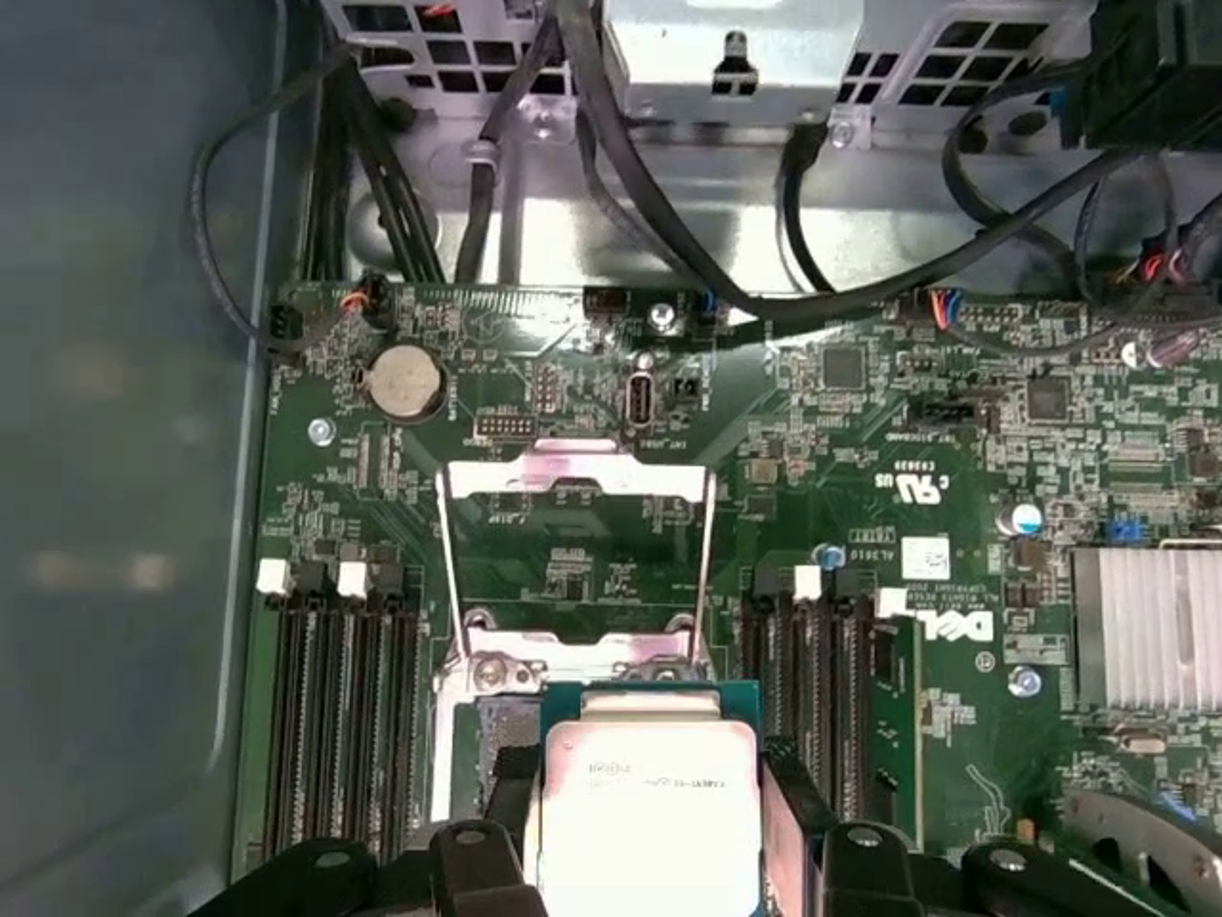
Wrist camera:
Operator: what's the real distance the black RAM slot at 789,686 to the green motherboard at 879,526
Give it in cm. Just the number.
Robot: 5.0
